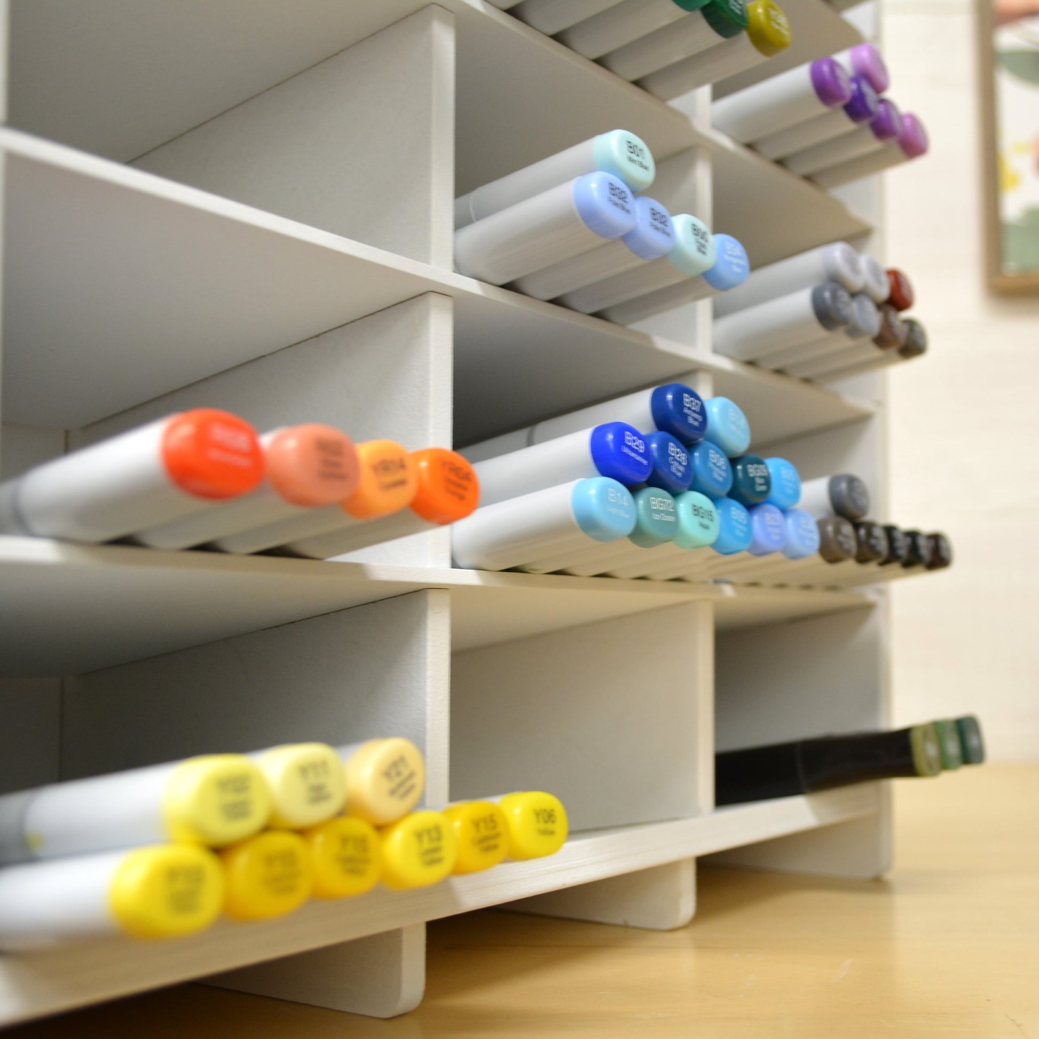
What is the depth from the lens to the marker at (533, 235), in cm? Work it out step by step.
Edges: (455, 269), (632, 194)
Physical span parallel to the image plane: about 4.1 cm
Span in pixels = sqrt((632 - 455)^2 + (269 - 194)^2) = 192 px
Focal length: about 1480 px
Depth = focal length * physical span / span in pixels = 1480 * 4.1 / 192 = 31.6 cm
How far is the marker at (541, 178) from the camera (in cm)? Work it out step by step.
Edges: (454, 200), (653, 159)
Physical span parallel to the image plane: about 4.5 cm
Span in pixels = sqrt((653 - 454)^2 + (200 - 159)^2) = 203 px
Depth = focal length * physical span / span in pixels = 1480 * 4.5 / 203 = 32.8 cm
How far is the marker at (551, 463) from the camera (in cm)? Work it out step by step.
Edges: (476, 475), (648, 450)
Physical span parallel to the image plane: about 3.8 cm
Span in pixels = sqrt((648 - 476)^2 + (475 - 450)^2) = 174 px
Depth = focal length * physical span / span in pixels = 1480 * 3.8 / 174 = 32.3 cm
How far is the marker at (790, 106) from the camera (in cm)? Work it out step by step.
Edges: (714, 128), (848, 74)
Physical span parallel to the image plane: about 4.0 cm
Span in pixels = sqrt((848 - 714)^2 + (128 - 74)^2) = 144 px
Depth = focal length * physical span / span in pixels = 1480 * 4.0 / 144 = 41.1 cm
